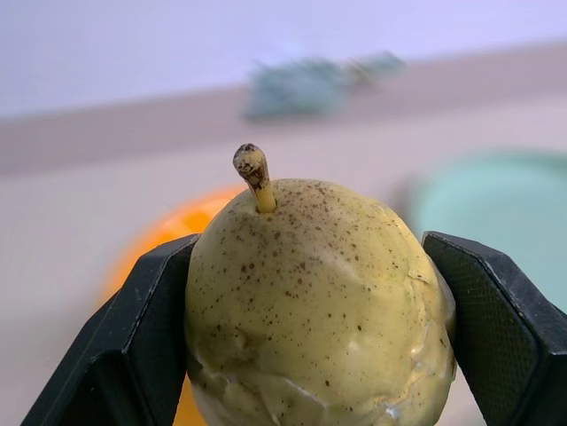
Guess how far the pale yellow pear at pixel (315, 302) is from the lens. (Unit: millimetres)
I'd estimate 62 mm.

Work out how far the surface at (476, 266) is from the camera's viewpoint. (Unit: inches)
It's 2.9 in away.

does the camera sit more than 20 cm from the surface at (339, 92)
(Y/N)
Y

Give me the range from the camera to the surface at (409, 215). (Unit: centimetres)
That's 26.6 cm.

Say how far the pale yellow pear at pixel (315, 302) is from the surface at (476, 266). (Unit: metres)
My estimate is 0.037 m.

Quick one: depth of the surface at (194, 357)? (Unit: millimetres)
Around 71 mm.

